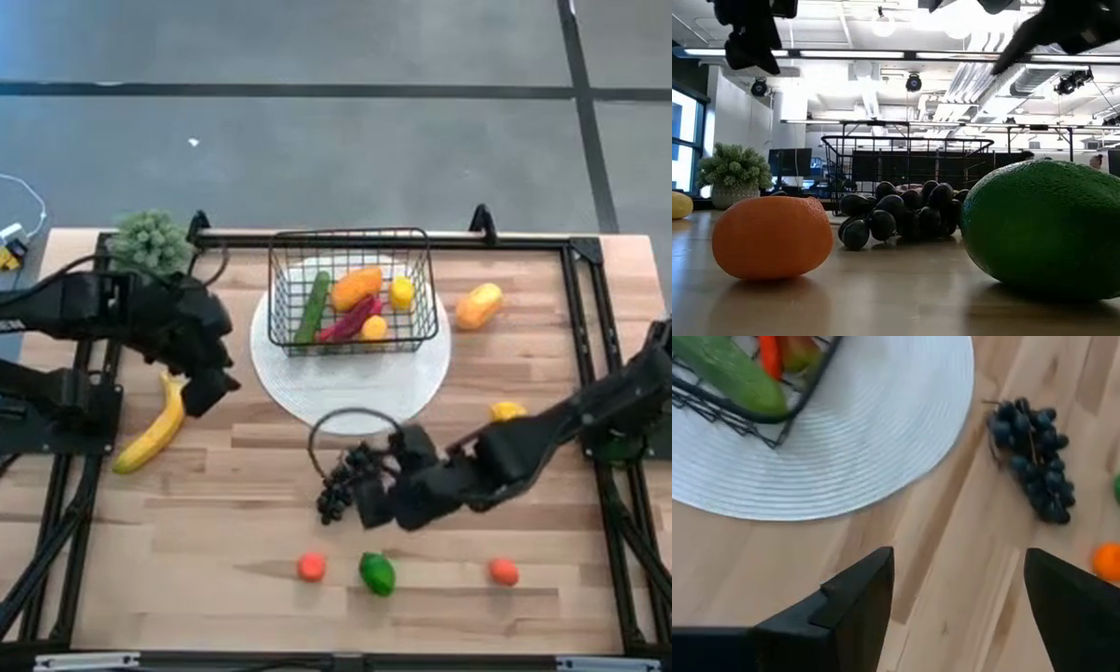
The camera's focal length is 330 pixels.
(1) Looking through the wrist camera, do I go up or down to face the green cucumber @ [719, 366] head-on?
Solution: Up
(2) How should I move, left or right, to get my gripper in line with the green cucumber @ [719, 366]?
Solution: Left
